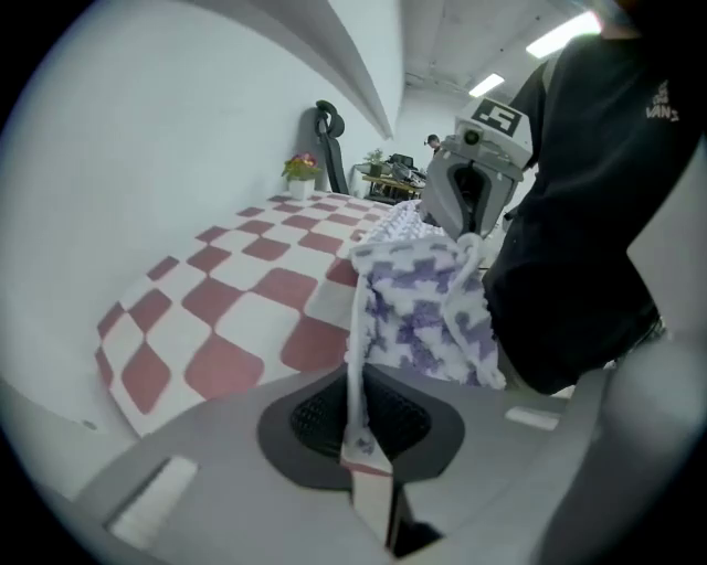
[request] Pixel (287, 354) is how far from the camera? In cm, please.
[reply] About 15.9 centimeters from the camera.
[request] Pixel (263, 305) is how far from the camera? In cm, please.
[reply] About 19.8 centimeters from the camera.
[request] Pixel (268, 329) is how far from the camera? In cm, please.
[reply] About 17.6 centimeters from the camera.
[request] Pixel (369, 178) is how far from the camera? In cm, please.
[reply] About 138.4 centimeters from the camera.
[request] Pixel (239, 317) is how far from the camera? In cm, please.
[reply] About 17.8 centimeters from the camera.
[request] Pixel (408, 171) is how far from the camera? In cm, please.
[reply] About 134.7 centimeters from the camera.
